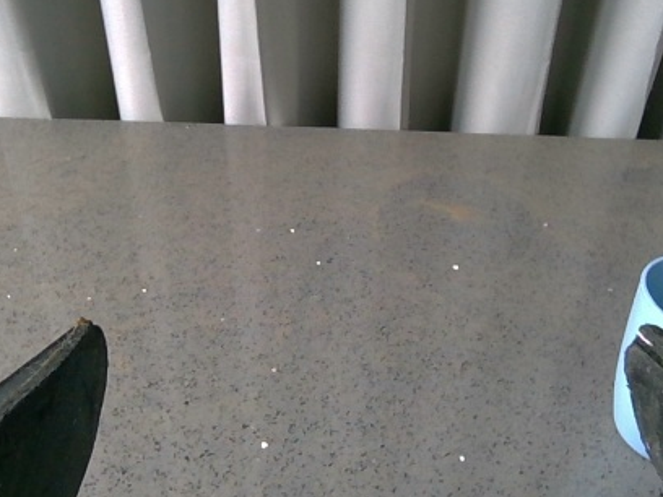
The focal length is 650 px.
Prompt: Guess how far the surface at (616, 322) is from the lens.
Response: About 479 millimeters.

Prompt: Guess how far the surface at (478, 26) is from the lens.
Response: About 676 millimeters.

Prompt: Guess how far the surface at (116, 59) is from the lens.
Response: About 687 millimeters.

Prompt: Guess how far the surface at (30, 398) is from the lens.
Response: About 79 millimeters.

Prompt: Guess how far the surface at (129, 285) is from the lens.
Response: About 492 millimeters.

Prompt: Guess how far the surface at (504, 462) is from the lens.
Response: About 377 millimeters.

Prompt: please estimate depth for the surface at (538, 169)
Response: About 674 millimeters.

